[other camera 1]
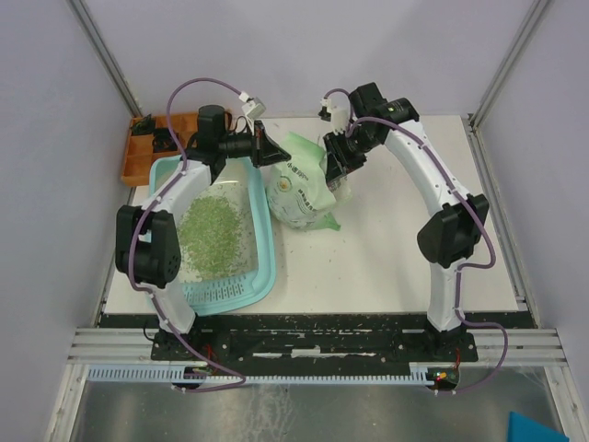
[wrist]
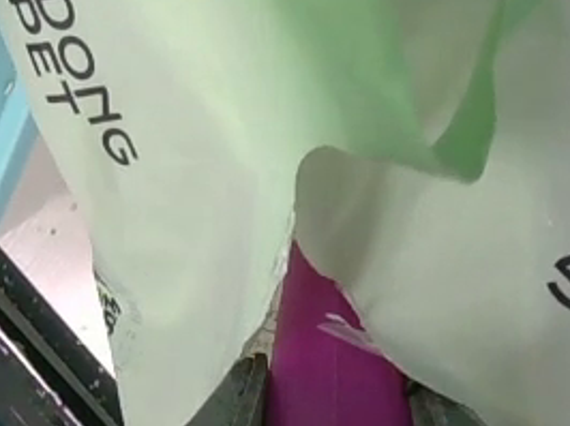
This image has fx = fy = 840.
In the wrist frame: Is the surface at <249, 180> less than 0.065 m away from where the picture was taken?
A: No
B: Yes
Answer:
A
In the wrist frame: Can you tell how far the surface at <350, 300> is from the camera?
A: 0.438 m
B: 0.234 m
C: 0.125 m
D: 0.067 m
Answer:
C
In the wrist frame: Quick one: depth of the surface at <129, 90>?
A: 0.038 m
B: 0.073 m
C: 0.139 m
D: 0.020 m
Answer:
C
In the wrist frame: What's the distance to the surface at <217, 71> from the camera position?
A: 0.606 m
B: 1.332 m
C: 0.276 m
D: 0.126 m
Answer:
D
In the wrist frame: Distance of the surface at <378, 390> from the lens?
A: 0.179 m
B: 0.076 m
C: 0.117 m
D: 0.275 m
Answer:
C
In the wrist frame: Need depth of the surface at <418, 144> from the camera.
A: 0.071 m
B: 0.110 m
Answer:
B
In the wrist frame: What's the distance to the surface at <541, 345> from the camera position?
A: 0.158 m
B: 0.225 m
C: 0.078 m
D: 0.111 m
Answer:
D
